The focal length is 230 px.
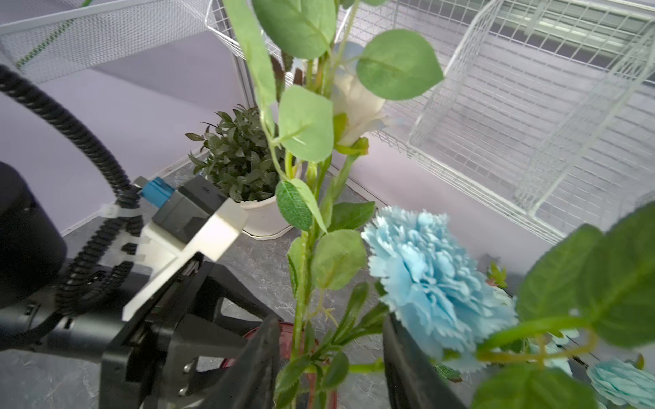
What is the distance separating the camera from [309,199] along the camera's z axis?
0.115m

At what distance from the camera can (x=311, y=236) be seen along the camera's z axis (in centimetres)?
14.4

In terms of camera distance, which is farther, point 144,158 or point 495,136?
point 144,158

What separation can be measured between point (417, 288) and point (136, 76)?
0.640 metres

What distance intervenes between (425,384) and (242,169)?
37.6 centimetres

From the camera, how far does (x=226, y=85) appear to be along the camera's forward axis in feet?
2.049

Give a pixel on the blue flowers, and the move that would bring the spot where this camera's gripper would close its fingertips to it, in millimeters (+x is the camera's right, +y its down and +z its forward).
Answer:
[301,283], offset (-20, 4, 68)

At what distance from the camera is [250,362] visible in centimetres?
6.8

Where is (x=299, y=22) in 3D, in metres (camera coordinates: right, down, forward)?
(-0.012, -0.067, 0.092)

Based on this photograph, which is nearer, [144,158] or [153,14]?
[153,14]

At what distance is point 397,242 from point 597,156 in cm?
33.8

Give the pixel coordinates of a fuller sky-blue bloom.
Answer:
[433, 283]

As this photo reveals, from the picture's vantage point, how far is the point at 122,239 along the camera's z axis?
0.143 meters

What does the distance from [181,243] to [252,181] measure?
0.228 meters

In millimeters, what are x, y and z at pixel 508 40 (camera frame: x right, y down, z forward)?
(196, -162, 249)

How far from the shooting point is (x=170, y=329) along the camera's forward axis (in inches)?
5.77

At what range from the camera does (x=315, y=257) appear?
155 millimetres

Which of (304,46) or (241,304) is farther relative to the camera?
(241,304)

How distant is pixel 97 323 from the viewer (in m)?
0.147
